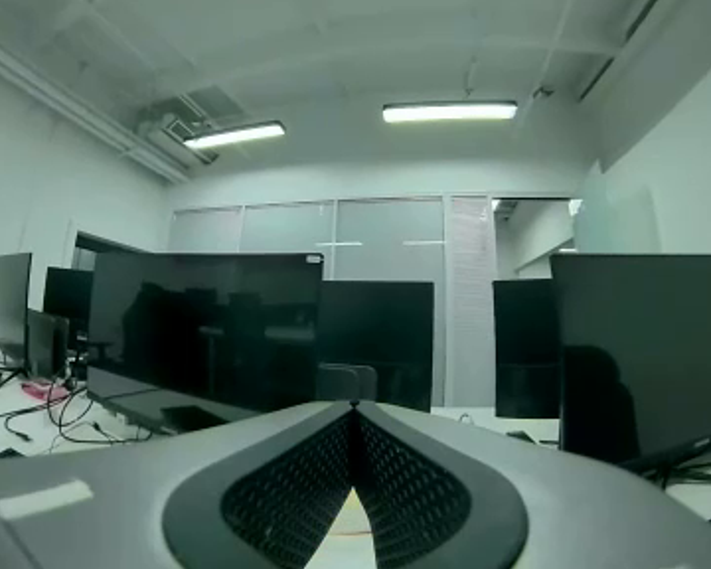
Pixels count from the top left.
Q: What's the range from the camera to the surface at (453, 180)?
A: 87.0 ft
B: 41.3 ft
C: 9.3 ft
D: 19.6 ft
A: C
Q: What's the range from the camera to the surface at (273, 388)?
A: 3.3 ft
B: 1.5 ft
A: B
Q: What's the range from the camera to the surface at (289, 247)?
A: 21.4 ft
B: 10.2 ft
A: B
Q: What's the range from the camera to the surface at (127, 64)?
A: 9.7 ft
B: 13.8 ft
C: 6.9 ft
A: C
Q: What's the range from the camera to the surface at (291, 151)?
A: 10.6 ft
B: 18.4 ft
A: A
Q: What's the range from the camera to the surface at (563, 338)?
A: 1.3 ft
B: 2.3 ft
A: A
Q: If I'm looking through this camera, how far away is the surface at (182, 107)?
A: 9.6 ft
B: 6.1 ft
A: A
